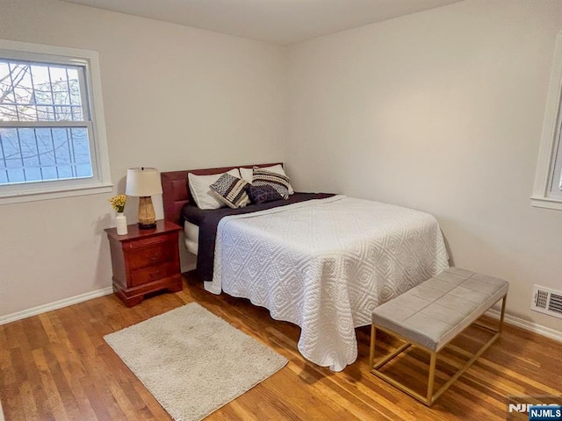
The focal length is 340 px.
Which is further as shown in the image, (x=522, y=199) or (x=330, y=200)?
(x=330, y=200)

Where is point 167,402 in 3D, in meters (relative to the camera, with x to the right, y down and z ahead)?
(-0.60, 1.01, 1.81)

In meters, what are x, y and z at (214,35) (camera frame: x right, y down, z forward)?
(-0.66, -1.74, 3.40)

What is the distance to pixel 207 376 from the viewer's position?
6.55 ft

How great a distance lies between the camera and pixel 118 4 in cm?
262

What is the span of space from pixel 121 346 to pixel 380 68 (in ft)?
10.1

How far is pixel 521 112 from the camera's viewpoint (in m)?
2.36

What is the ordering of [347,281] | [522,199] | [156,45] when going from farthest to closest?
[156,45] > [522,199] > [347,281]

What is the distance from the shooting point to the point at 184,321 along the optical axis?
259 centimetres

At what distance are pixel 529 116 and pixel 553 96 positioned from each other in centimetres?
16

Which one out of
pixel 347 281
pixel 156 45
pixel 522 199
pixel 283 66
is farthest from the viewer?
pixel 283 66

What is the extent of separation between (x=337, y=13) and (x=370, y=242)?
198cm

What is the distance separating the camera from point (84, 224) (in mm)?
2867

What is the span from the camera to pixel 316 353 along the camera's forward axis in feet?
6.40

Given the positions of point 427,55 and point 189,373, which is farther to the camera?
point 427,55

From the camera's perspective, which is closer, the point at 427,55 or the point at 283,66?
the point at 427,55

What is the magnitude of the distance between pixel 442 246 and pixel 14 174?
3320mm

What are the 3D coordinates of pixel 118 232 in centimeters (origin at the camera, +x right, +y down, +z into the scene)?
(-132, 18, 280)

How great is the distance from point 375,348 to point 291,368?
1.99 ft

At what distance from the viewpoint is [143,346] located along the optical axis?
2.28 meters

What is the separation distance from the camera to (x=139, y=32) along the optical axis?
9.62 ft

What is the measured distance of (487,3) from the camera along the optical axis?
241cm

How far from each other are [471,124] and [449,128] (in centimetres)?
17
